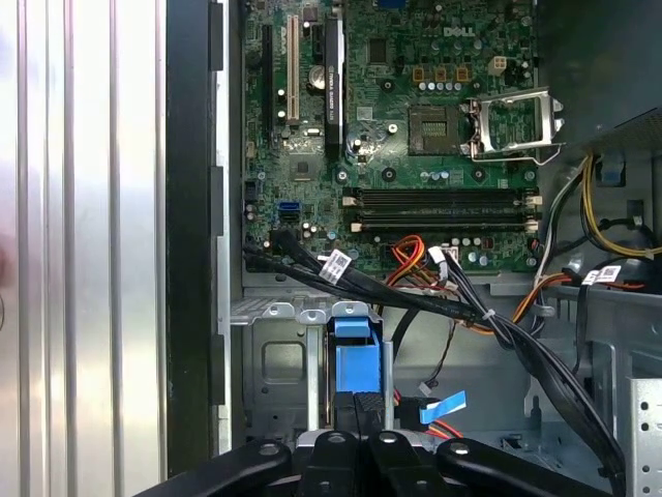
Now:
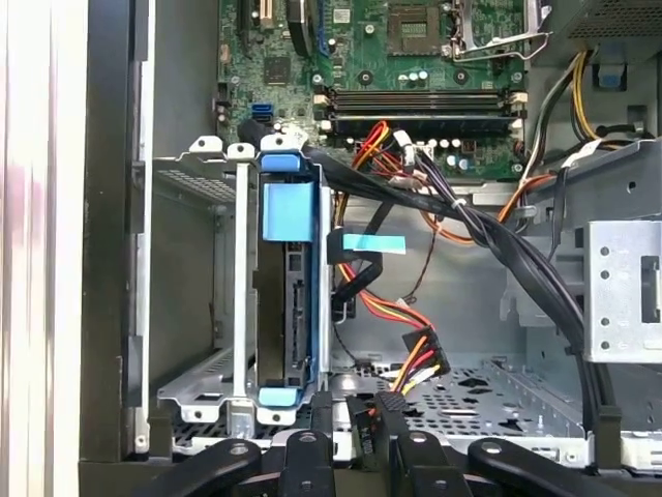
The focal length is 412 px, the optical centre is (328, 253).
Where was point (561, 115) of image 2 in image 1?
[569, 209]
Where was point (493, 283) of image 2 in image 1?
[508, 365]
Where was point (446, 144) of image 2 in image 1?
[467, 242]
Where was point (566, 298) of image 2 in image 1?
[598, 423]
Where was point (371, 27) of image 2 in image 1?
[394, 126]
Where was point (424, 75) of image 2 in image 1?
[445, 174]
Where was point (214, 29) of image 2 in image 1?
[239, 124]
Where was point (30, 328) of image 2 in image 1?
[51, 422]
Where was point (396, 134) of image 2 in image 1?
[431, 250]
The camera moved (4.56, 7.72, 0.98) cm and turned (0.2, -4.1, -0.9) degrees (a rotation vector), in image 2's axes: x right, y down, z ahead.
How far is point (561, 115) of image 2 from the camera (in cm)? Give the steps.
Same point in image 1: (569, 209)
Lens distortion: small
Without the rotation = (569, 209) rotated by (-0.2, 4.1, 0.9) degrees = (611, 213)
Shift in y = 213 - 115 = 98 px
Pixels from centre = 213 - 253 = -40 px
Depth = (focal length · move down - pixels from centre · move ahead) / shift = (412 · 7.72 - (-40) · 0.98) / 98 = (3180.64 - (-39.2)) / 98 = 3219.84 / 98 = 32.9 cm
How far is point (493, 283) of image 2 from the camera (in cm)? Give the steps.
Same point in image 1: (508, 365)
Lens distortion: small
Without the rotation = (508, 365) rotated by (-0.2, 4.1, 0.9) degrees = (543, 374)
Shift in y = 374 - 283 = 91 px
Pixels from centre = 374 - 253 = 121 px
Depth = (focal length · move down - pixels from centre · move ahead) / shift = (412 · 7.72 - 121 · 0.98) / 91 = (3180.64 - 118.58) / 91 = 3062.06 / 91 = 33.6 cm
